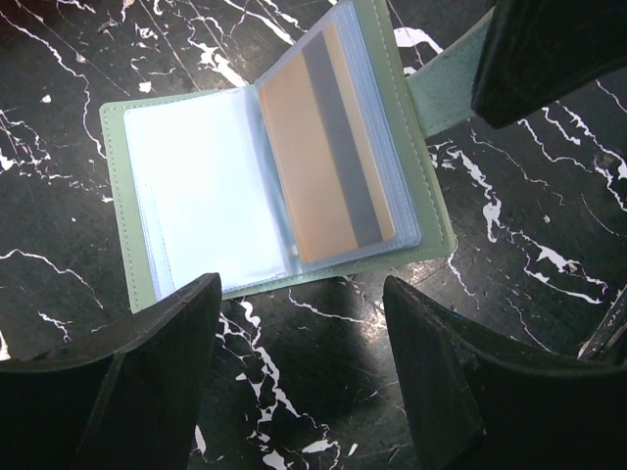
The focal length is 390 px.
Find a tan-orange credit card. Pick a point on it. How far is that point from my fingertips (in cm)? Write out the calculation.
Where the fingertips would meet: pixel (301, 285), depth ≈ 14.9 cm
Tan-orange credit card: pixel (336, 201), depth ≈ 15.5 cm
Ahead = object depth - fingertip depth = 15.5 - 14.9 = 0.6 cm
Right of the fingertips ≈ 1.4 cm
Down from the fingertips ≈ -3.3 cm
Distance = √(ahead² + right² + down²) = √(0.6² + 1.4² + (-3.3)²) = 3.6 cm
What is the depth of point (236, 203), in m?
0.188
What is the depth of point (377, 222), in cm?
14.2
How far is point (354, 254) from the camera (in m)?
0.153
